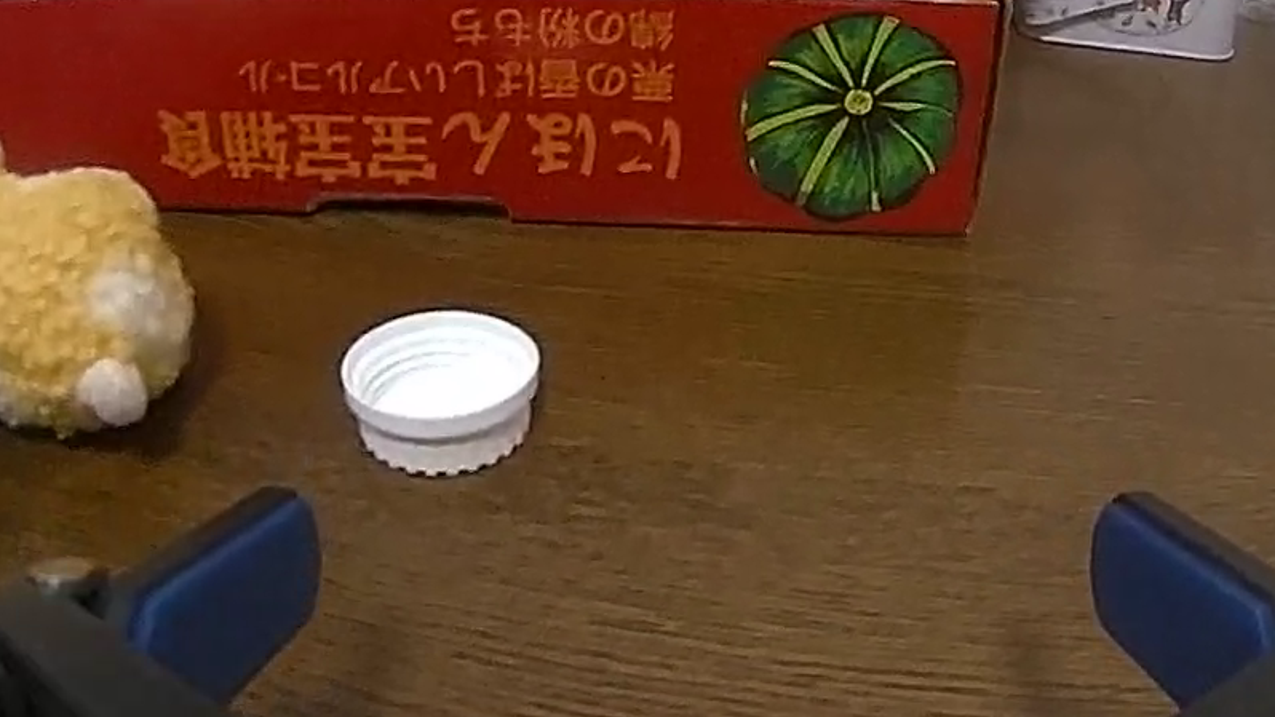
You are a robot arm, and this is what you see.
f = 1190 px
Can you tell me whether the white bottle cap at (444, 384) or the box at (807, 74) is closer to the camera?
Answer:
white bottle cap
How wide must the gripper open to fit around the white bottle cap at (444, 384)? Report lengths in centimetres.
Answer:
3.9
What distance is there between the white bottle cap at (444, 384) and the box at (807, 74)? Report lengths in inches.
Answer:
5.1
